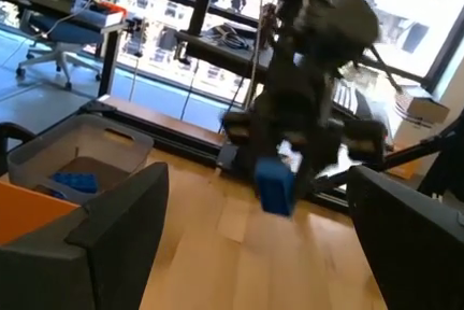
How far away from the fingertips is the blue block at (x=273, y=173)? [mm]
=> 272mm.
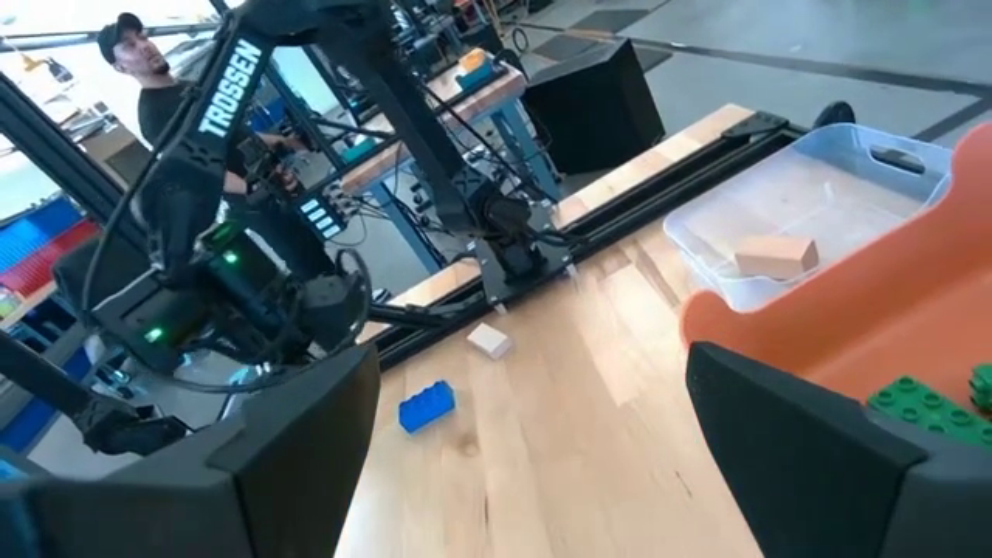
How far away from the fingertips is the green block at (x=907, y=400)? [mm]
=> 328mm.
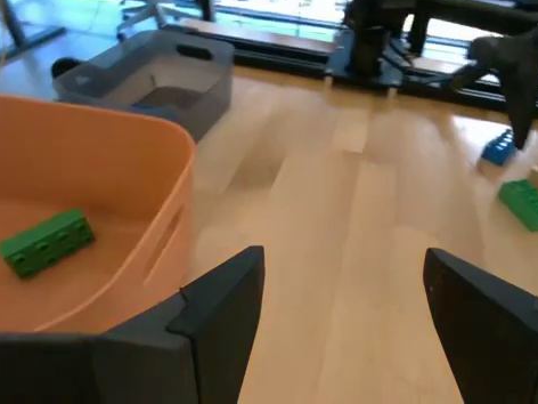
How far away from the fingertips is the green block at (x=50, y=242)? [mm]
=> 307mm.
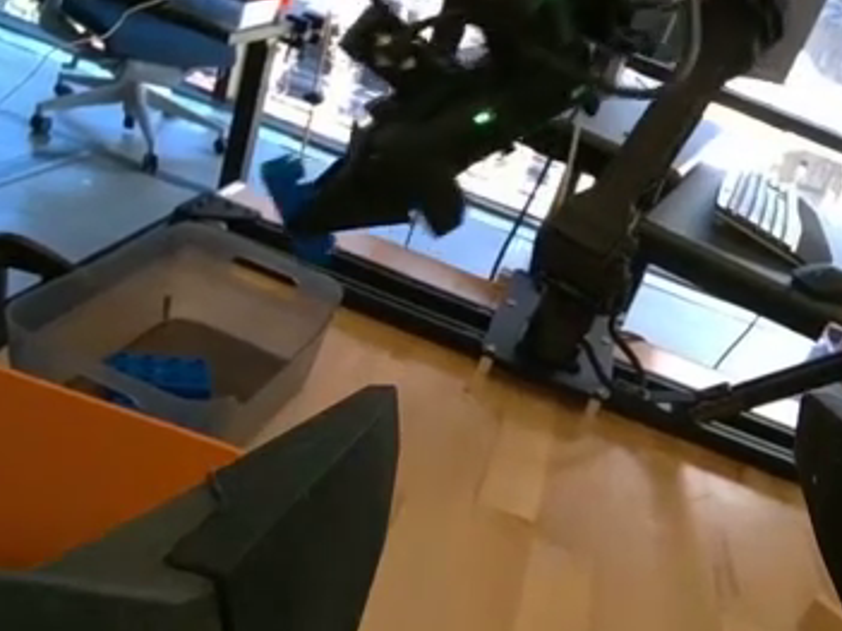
How far away from the fingertips is the blue block at (x=291, y=190)? [mm]
=> 418mm.
